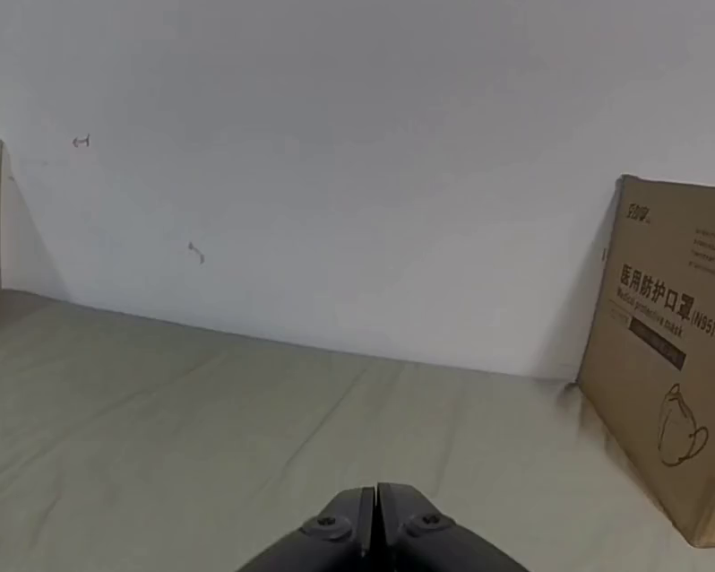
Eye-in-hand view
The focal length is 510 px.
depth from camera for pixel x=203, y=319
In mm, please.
1171 millimetres.
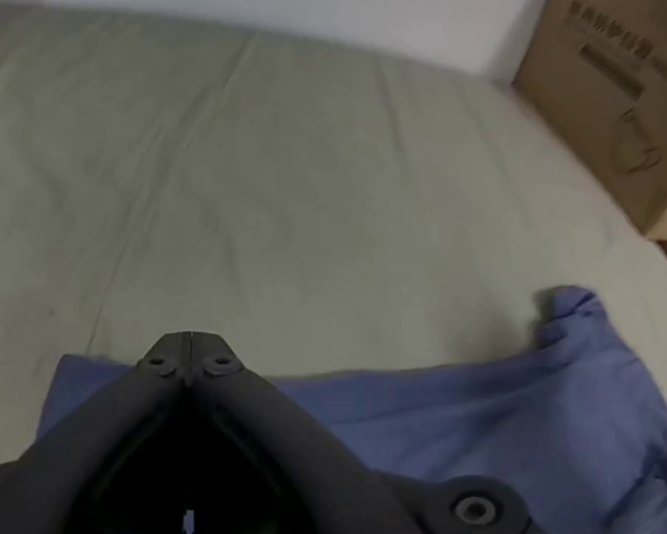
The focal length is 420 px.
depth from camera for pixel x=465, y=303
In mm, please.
445 millimetres.
